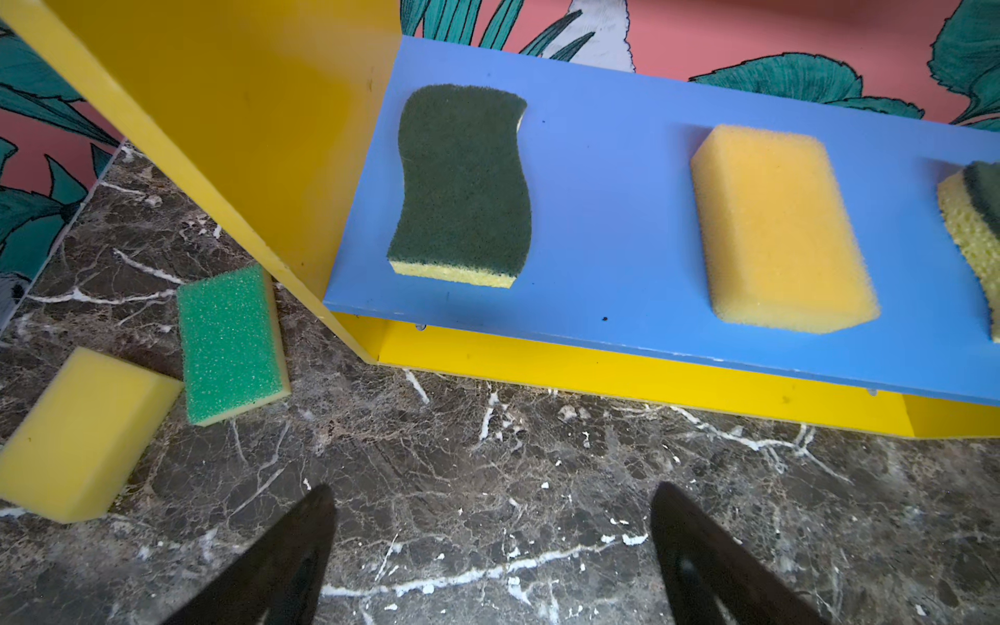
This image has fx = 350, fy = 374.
Rejecting the object shown lower in the frame, which of the wavy dark-green sponge at x=462, y=178 or the yellow foam block at x=81, y=433 would be chosen?
The wavy dark-green sponge
Seen from the camera, does reaching the yellow foam block at x=81, y=433 from its left put the hand between the bright green sponge at x=232, y=347 and the yellow foam block at x=81, y=433?
No
If the bright green sponge at x=232, y=347 tows the wavy dark-green sponge at x=462, y=178 behind it, which way is the pair heading in the image, right or left?
Left
To make space for a caption beside the yellow foam block at x=81, y=433, away from the wavy dark-green sponge at x=462, y=178, should the image be padded on the left or right edge?
Left
